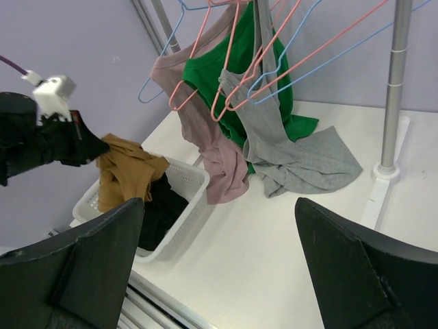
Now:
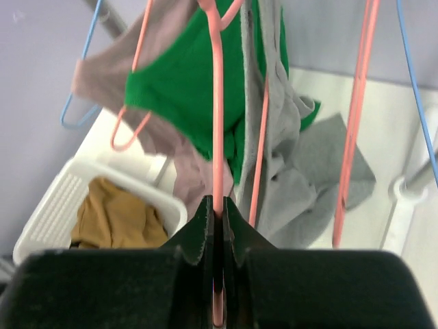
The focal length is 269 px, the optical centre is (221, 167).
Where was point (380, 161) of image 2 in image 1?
[364, 155]
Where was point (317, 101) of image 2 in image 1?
[316, 119]
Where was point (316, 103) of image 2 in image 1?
[315, 120]
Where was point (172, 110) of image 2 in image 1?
[208, 91]
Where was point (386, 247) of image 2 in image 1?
[367, 208]
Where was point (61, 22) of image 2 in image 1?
[139, 68]
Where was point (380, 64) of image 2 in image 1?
[361, 91]
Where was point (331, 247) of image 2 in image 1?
hidden
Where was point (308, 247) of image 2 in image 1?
hidden
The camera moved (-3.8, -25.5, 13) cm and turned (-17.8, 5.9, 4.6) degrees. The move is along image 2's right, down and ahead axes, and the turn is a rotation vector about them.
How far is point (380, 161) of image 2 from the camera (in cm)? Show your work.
Same point in image 1: (364, 155)
Lens distortion: small
Corrected for the turn = (364, 155) rotated by (17.8, -5.9, -4.6) degrees = (334, 59)
Shift in y = 59 − 161 = -102 px
Pixels from centre = 59 − 167 = -108 px
Depth = (focal length × move down − pixels from centre × move ahead) ÷ shift = (269 × (-25.5) − (-108) × 13) ÷ (-102) = (-6859.5 − (-1404)) ÷ (-102) = -5455.5 ÷ (-102) = 53.5 cm
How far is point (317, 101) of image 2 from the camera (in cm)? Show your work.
Same point in image 1: (316, 119)
Lens distortion: small
Corrected for the turn = (316, 119) rotated by (17.8, -5.9, -4.6) degrees = (287, 20)
Shift in y = 20 − 101 = -81 px
Pixels from centre = 20 − 167 = -147 px
Depth = (focal length × move down − pixels from centre × move ahead) ÷ shift = (269 × (-25.5) − (-147) × 13) ÷ (-81) = (-6859.5 − (-1911)) ÷ (-81) = -4948.5 ÷ (-81) = 61.1 cm
